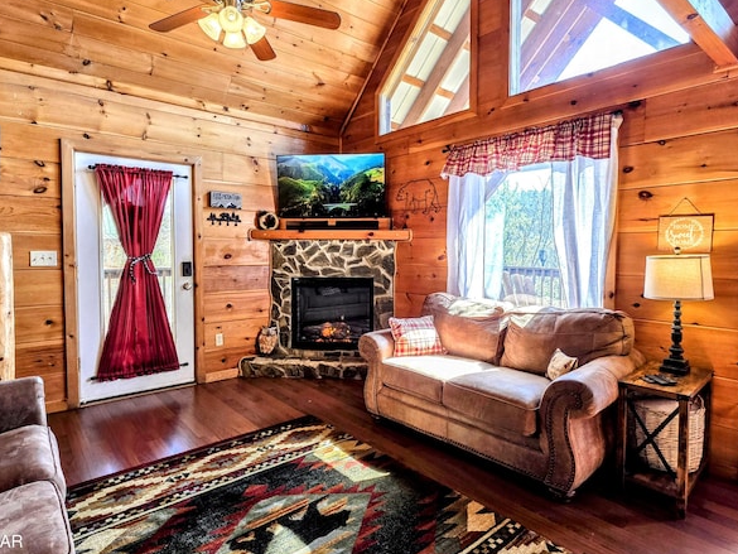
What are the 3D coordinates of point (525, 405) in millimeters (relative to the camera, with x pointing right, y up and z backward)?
(852, -700, -2391)

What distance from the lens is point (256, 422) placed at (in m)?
3.31

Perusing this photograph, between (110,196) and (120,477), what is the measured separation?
7.34 ft

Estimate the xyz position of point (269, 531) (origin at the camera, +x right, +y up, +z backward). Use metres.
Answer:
(-0.47, -1.19, -2.05)

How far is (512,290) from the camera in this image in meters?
3.57

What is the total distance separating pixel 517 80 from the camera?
3.50 meters

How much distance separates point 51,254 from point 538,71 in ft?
13.4

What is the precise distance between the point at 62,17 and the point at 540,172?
372 centimetres

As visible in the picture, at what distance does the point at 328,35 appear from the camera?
410cm

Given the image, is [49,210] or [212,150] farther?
[212,150]

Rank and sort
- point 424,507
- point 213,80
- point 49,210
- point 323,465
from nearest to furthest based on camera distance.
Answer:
point 424,507 < point 323,465 < point 49,210 < point 213,80

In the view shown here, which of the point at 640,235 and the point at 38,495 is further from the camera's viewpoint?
the point at 640,235

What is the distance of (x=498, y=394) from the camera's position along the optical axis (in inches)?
99.4

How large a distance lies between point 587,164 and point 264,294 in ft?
10.6

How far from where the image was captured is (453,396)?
2.74 m

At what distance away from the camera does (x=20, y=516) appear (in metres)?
1.37

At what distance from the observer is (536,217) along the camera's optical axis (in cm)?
335

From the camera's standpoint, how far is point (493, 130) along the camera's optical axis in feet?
11.9

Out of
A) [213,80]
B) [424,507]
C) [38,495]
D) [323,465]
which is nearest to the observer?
[38,495]

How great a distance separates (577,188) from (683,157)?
62 cm

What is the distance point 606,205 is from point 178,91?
12.1 feet

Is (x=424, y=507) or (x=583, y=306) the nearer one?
(x=424, y=507)

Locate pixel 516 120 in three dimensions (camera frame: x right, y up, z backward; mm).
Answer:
(1184, 1257, -3462)
